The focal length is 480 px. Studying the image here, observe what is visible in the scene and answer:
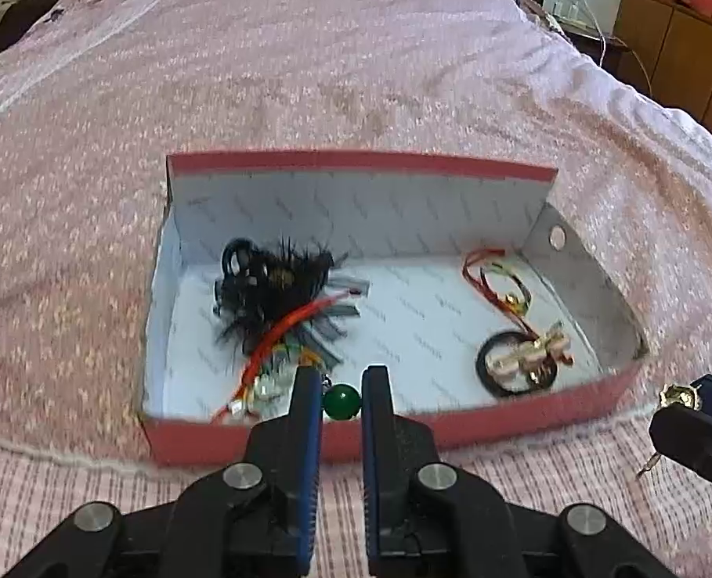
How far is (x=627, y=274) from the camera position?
37.7 centimetres

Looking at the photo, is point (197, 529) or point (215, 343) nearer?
point (197, 529)

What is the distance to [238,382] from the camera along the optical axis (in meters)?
0.258

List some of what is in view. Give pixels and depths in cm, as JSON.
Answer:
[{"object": "green bead", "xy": [341, 403], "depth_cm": 12.9}, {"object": "red shoebox", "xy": [205, 443], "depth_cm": 20.0}, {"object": "bow", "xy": [522, 365], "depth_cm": 28.6}]

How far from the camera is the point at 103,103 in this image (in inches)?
20.59

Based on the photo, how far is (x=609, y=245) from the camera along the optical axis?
0.406 metres

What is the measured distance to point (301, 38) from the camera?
32.24 inches

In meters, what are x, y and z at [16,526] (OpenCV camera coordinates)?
(-0.160, 0.117, 0.167)

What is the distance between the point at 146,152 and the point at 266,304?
27.4cm

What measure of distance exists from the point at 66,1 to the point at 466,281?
1.471 m

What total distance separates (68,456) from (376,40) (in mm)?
881

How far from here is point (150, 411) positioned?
0.635ft

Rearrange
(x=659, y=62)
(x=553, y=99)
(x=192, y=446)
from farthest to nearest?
(x=659, y=62), (x=553, y=99), (x=192, y=446)

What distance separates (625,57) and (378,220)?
2067mm

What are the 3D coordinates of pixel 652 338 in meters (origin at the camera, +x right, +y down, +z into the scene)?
(0.227, 0.040, 0.318)

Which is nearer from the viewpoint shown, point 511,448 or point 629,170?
point 511,448

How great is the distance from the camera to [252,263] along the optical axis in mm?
278

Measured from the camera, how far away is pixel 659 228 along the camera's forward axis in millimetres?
436
